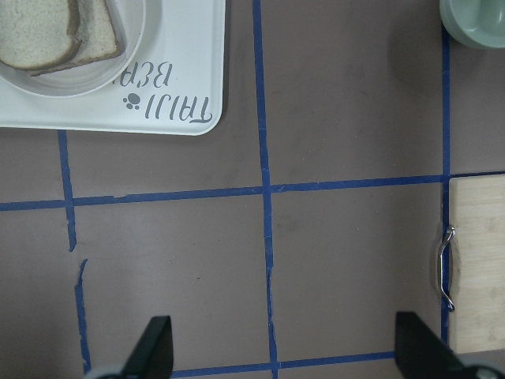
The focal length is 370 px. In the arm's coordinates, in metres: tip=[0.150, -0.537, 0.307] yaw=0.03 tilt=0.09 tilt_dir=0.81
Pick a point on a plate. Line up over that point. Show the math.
Plate: pixel (84, 79)
Going straight down, the gripper lands at: (249, 224)
Offset right in the picture ≈ -0.192 m
Offset up in the picture ≈ 0.181 m
Picture right, in the arm's axes = (cos(yaw), sin(yaw)) = (cos(0.03), sin(0.03)) = (1.000, 0.030)
Picture up, in the arm's axes = (-sin(yaw), cos(yaw)) = (-0.030, 1.000)
Move = offset right · picture right + offset up · picture up = -0.192 · (1.000, 0.030) + 0.181 · (-0.030, 1.000) = (-0.197, 0.175) m
Goal = tip + move = (0.150, -0.537) + (-0.197, 0.175) = (-0.047, -0.362) m
Length of the move = √((-0.197)² + 0.175²) = 0.264 m
Lined up to begin with (within 0.02 m)? 0.264 ≥ 0.02, so no
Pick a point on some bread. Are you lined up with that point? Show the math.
Bread: pixel (39, 39)
Going straight down, the gripper lands at: (249, 224)
Offset right in the picture ≈ -0.231 m
Offset up in the picture ≈ 0.221 m
Picture right, in the arm's axes = (cos(yaw), sin(yaw)) = (cos(0.03), sin(0.03)) = (1.000, 0.030)
Picture up, in the arm's axes = (-sin(yaw), cos(yaw)) = (-0.030, 1.000)
Move = offset right · picture right + offset up · picture up = -0.231 · (1.000, 0.030) + 0.221 · (-0.030, 1.000) = (-0.238, 0.214) m
Goal = tip + move = (0.150, -0.537) + (-0.238, 0.214) = (-0.088, -0.323) m
Length of the move = √((-0.238)² + 0.214²) = 0.320 m
Lined up (within 0.02 m)? 0.320 ≥ 0.02, so no
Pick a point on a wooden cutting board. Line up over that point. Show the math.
Wooden cutting board: pixel (477, 197)
Going straight down, the gripper lands at: (249, 224)
Offset right in the picture ≈ 0.293 m
Offset up in the picture ≈ 0.027 m
Picture right, in the arm's axes = (cos(yaw), sin(yaw)) = (cos(0.03), sin(0.03)) = (1.000, 0.030)
Picture up, in the arm's axes = (-sin(yaw), cos(yaw)) = (-0.030, 1.000)
Move = offset right · picture right + offset up · picture up = 0.293 · (1.000, 0.030) + 0.027 · (-0.030, 1.000) = (0.292, 0.036) m
Goal = tip + move = (0.150, -0.537) + (0.292, 0.036) = (0.442, -0.501) m
Length of the move = √(0.292² + 0.036²) = 0.294 m
Lined up to begin with (within 0.02 m)? 0.294 ≥ 0.02, so no
